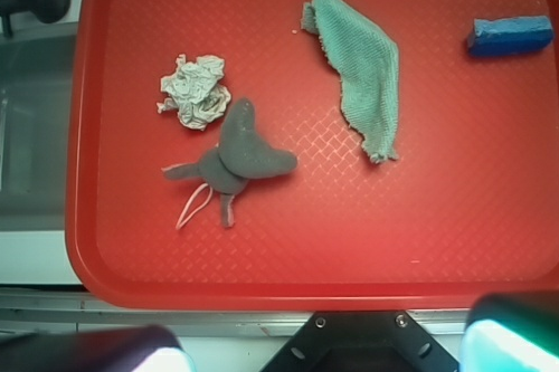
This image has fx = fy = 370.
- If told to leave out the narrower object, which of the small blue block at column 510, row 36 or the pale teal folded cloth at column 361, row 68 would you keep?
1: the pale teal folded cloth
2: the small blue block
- 1: the pale teal folded cloth
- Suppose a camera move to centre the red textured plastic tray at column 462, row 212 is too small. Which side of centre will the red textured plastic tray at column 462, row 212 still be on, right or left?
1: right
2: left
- 1: right
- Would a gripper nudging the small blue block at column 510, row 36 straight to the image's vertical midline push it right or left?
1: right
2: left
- 2: left
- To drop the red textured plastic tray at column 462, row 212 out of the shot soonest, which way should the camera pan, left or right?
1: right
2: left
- 2: left
